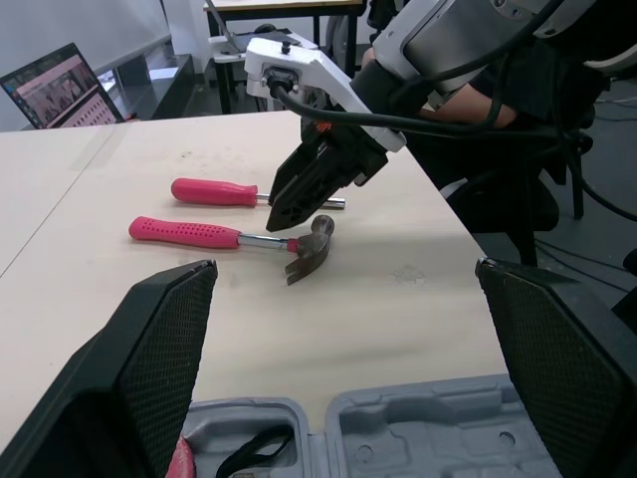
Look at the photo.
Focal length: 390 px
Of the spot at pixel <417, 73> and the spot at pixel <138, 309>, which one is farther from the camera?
the spot at pixel <417, 73>
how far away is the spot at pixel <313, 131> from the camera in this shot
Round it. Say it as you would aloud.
twenty-seven centimetres
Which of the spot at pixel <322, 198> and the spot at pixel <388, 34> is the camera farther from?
the spot at pixel <322, 198>
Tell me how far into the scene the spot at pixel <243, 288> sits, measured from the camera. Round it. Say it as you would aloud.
twenty-nine centimetres
